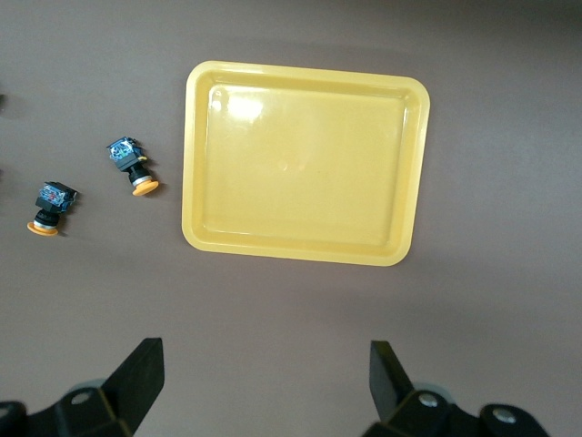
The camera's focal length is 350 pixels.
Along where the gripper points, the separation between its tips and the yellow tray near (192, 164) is 34.6 cm.
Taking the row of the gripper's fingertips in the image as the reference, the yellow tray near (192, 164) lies above it.
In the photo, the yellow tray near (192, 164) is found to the left of the gripper.
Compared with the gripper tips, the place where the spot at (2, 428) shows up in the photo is lower.
